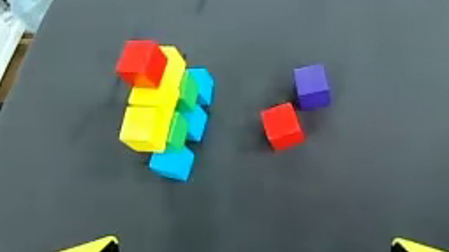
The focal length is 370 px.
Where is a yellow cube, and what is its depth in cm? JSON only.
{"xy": [143, 131], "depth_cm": 29.7}
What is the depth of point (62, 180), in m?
0.40
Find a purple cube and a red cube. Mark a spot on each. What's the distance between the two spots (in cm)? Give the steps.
Purple cube: pixel (312, 83), depth ≈ 34.6 cm
Red cube: pixel (280, 118), depth ≈ 33.8 cm
Offset in the image plane ≈ 4.5 cm
Depth offset = 34.6 - 33.8 = 0.8 cm
Total distance = √(offset in the image plane² + depth offset²) = √(4.5² + 0.8²) = 4.6 cm
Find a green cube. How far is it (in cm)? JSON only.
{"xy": [187, 99], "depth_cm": 34.7}
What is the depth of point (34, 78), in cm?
48.6
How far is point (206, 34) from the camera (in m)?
0.44
